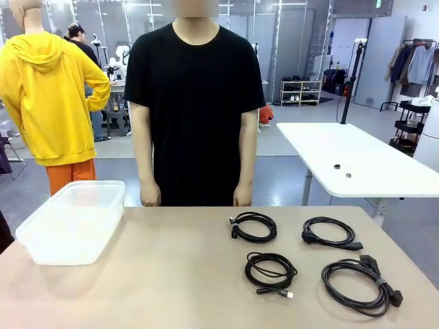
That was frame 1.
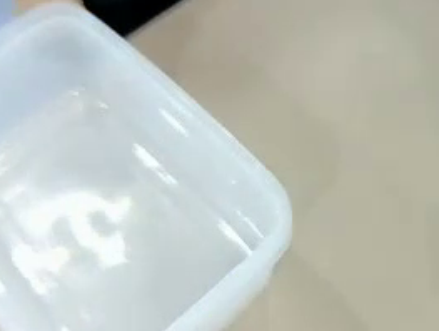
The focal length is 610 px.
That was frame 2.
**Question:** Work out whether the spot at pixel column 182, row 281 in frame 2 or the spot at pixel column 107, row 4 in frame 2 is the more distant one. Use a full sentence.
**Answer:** Comparing how far the spot at pixel column 182, row 281 in frame 2 and the spot at pixel column 107, row 4 in frame 2 are from the camera, the farther is the spot at pixel column 107, row 4 in frame 2.

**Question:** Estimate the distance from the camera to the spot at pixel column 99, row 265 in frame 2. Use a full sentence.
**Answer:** The spot at pixel column 99, row 265 in frame 2 appears at a camera distance of 52.4 cm.

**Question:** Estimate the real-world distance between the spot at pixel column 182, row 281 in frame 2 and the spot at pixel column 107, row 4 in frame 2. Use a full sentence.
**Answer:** The real-world distance between the spot at pixel column 182, row 281 in frame 2 and the spot at pixel column 107, row 4 in frame 2 is approximately 38.7 cm.

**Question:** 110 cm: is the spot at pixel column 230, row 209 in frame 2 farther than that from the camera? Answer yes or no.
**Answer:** no

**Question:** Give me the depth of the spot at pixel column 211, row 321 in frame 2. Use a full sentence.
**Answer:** Along the camera's viewing axis, the spot at pixel column 211, row 321 in frame 2 is 40.5 cm out.

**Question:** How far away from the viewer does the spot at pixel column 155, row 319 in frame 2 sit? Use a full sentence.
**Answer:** The camera is separated from the spot at pixel column 155, row 319 in frame 2 by 49.2 cm.

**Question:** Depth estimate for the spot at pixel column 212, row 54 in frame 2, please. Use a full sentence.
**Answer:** The distance between the lens and the spot at pixel column 212, row 54 in frame 2 is 64.6 cm.

